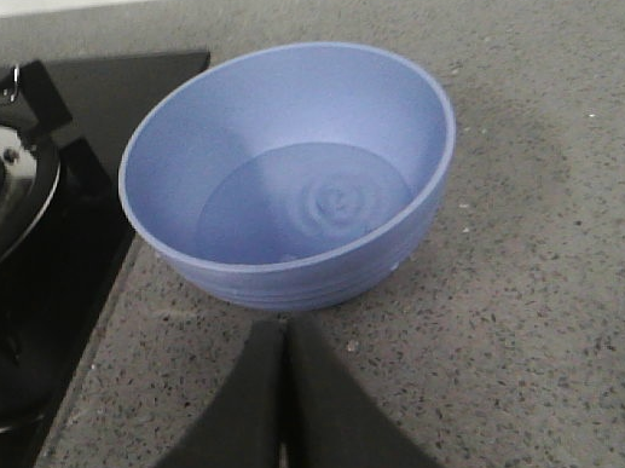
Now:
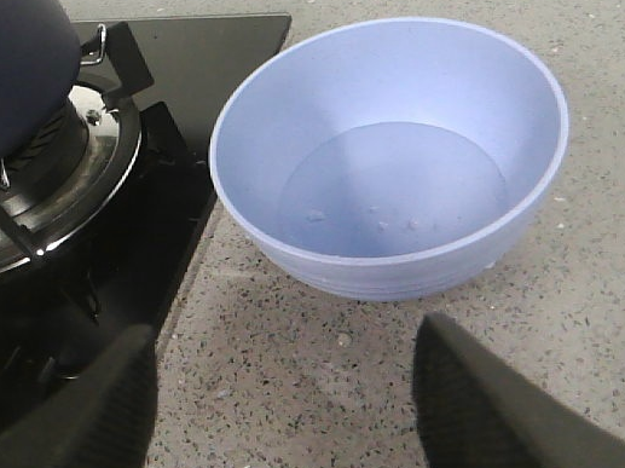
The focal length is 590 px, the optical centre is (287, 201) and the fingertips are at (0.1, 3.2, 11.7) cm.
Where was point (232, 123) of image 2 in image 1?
[143, 149]
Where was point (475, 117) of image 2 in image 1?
[381, 134]
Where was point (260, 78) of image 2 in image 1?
[170, 104]
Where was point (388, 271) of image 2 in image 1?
[293, 275]
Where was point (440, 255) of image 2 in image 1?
[340, 256]
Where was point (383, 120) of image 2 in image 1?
[297, 142]
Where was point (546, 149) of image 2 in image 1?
[439, 154]
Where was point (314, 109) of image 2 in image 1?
[228, 134]
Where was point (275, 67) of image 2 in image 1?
[184, 93]
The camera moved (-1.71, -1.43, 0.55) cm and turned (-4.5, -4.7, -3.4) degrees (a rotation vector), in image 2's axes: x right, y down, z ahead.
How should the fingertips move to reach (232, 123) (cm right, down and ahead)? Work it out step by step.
Match in image 1: (143, 149)
Lens distortion: small
With the camera's turn undone = (143, 149) rotated by (4.5, 4.7, 3.4) degrees = (197, 96)
Disparity in x = 197 − 232 = -35 px
Pixels from centre = 197 − 287 = -90 px
Depth = (focal length × move right − pixels from centre × move ahead) / disparity = (590 × (-1.71) − (-90) × 0.55) / (-35) = (-1008.9 − (-49.5)) / (-35) = -959.4 / (-35) = 27.4 cm
Right of the camera = (x − centre x) × depth / focal length = (232 − 287) × 27.4 / 590 = -2.6 cm
Down from the camera = (y − centre y) × depth / focal length = (123 − 201) × 27.4 / 590 = -3.6 cm
Offset = (right, down, depth) − fingertips = (-2.6, -3.6, 27.4) − (0.1, 3.2, 11.7) = (-2.7, -6.8, 15.7) cm
Would the fingertips close on that exact spot? no
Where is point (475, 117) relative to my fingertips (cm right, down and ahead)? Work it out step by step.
Match in image 1: (381, 134)
Lens distortion: small
With the camera's turn undone = (381, 134) rotated by (4.5, 4.7, 3.4) degrees = (438, 92)
Disparity in x = 438 − 475 = -37 px
Pixels from centre = 438 − 287 = 151 px
Depth = (focal length × move right − pixels from centre × move ahead) / disparity = (590 × (-1.71) − 151 × 0.55) / (-37) = (-1008.9 − 83.05) / (-37) = -1091.95 / (-37) = 29.5 cm
Right of the camera = (x − centre x) × depth / focal length = (475 − 287) × 29.5 / 590 = 9.4 cm
Down from the camera = (y − centre y) × depth / focal length = (117 − 201) × 29.5 / 590 = -4.2 cm
Offset = (right, down, depth) − fingertips = (9.4, -4.2, 29.5) − (0.1, 3.2, 11.7) = (9.3, -7.4, 17.8) cm
Would the fingertips close on that exact spot? no
